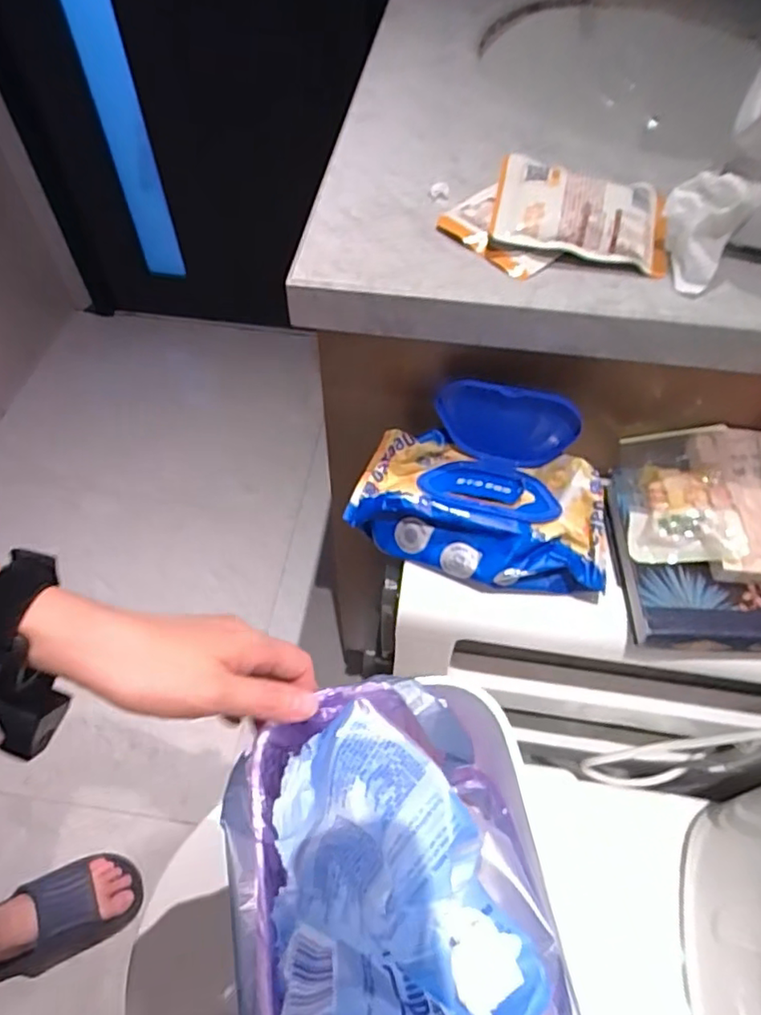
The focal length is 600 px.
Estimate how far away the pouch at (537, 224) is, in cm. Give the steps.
Edges: (439, 216), (667, 270)
Physical size ~ 16.8 cm
Apparent size = sqrt((667 - 439)**2 + (270 - 216)**2) = 234 px
Distance = focal length * physical size / apparent size = 600 * 16.8 / 234 = 43.1 cm
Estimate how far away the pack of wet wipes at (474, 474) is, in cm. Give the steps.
Edges: (343, 512), (603, 512)
Physical size ~ 20.0 cm
Apparent size = 603 - 343 = 260 px
Distance = focal length * physical size / apparent size = 600 * 20.0 / 260 = 46.2 cm
